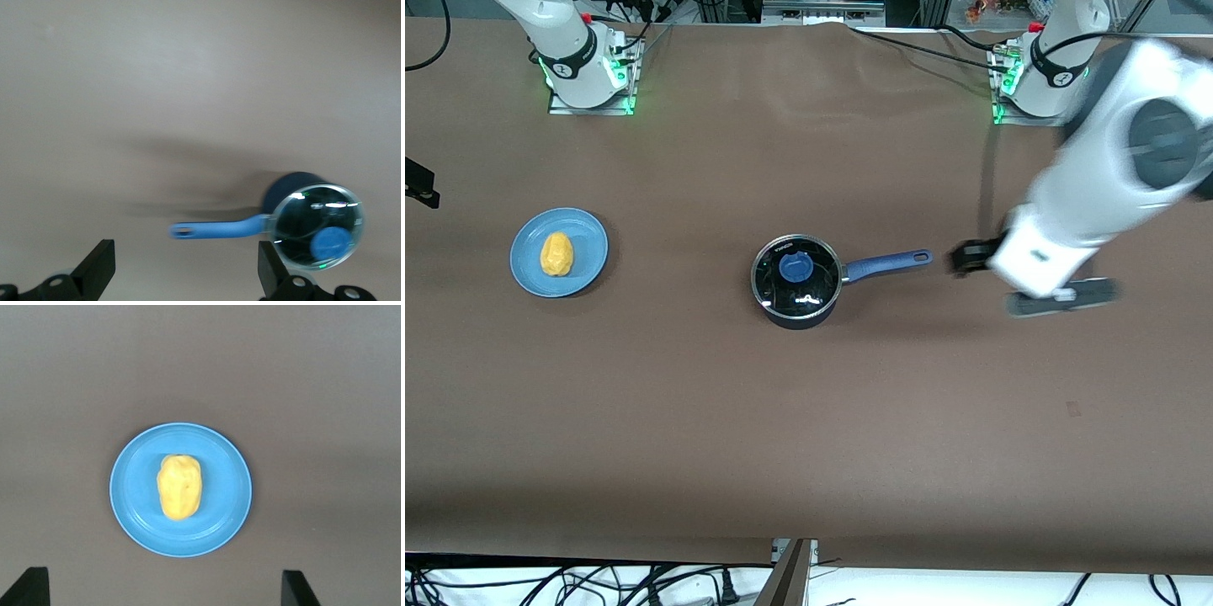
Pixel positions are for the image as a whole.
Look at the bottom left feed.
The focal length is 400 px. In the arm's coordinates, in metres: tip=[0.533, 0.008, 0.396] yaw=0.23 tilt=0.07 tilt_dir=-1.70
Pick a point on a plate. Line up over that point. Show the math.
Plate: at (129, 494)
Spot straight below the gripper: (191, 425)
Error right in the image ≈ -0.090 m
Error up in the image ≈ -0.101 m
Image right, in the arm's axes = (cos(yaw), sin(yaw)) = (cos(0.23), sin(0.23)) = (0.974, 0.228)
Image up, in the arm's axes = (-sin(yaw), cos(yaw)) = (-0.228, 0.974)
Move = error right × image right + error up × image up = -0.090 × (0.974, 0.228) + (-0.101) × (-0.228, 0.974) = (-0.065, -0.119) m
New position = tip + move = (0.533, 0.008) + (-0.065, -0.119) = (0.468, -0.111) m
Length of the move = √((-0.065)² + (-0.119)²) = 0.136 m
Lined up before the move (within 0.02 m)? 0.136 ≥ 0.02, so no
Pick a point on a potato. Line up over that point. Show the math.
Potato: at (179, 487)
Spot straight below the gripper: (191, 425)
Error right in the image ≈ -0.015 m
Error up in the image ≈ -0.074 m
Image right, in the arm's axes = (cos(yaw), sin(yaw)) = (cos(0.23), sin(0.23)) = (0.974, 0.228)
Image up, in the arm's axes = (-sin(yaw), cos(yaw)) = (-0.228, 0.974)
Move = error right × image right + error up × image up = -0.015 × (0.974, 0.228) + (-0.074) × (-0.228, 0.974) = (0.002, -0.075) m
New position = tip + move = (0.533, 0.008) + (0.002, -0.075) = (0.535, -0.067) m
Length of the move = √(0.002² + (-0.075)²) = 0.075 m
Lined up before the move (within 0.02 m)? 0.075 ≥ 0.02, so no
